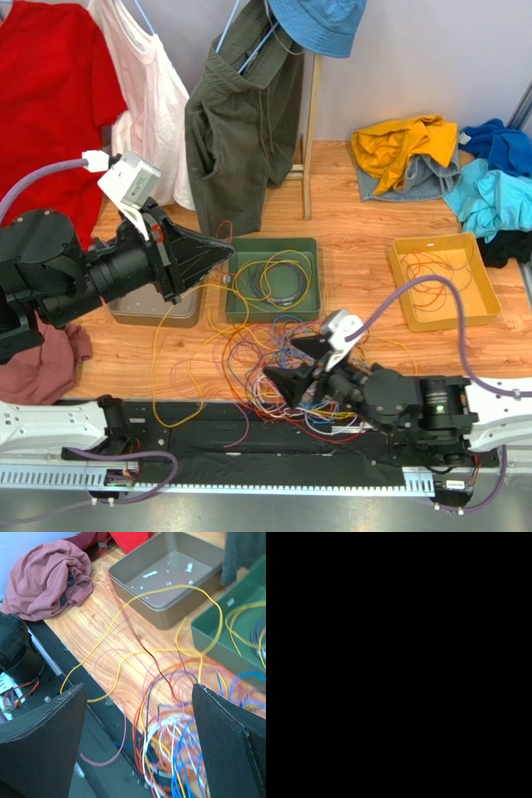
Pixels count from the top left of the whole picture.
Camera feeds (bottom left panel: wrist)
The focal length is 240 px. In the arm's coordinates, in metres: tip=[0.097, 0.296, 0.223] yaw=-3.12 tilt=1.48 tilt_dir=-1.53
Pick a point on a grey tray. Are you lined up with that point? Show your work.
Grey tray: pixel (167, 615)
Where the gripper would land if it went straight down: (179, 761)
Error right in the image: about 0.004 m
Error up in the image: about 0.238 m
Image right, in the arm's axes = (cos(yaw), sin(yaw)) = (cos(-3.12), sin(-3.12)) = (-1.000, -0.022)
Image up, in the arm's axes = (-sin(yaw), cos(yaw)) = (0.022, -1.000)
Move = error right * image right + error up * image up = 0.004 * (-1.000, -0.022) + 0.238 * (0.022, -1.000) = (0.001, -0.238) m
Target = tip + move = (0.097, 0.296) + (0.001, -0.238) = (0.098, 0.058) m
Length of the move = sqrt(0.001^2 + (-0.238)^2) = 0.238 m
Lined up (within 0.02 m)? 0.238 >= 0.02, so no
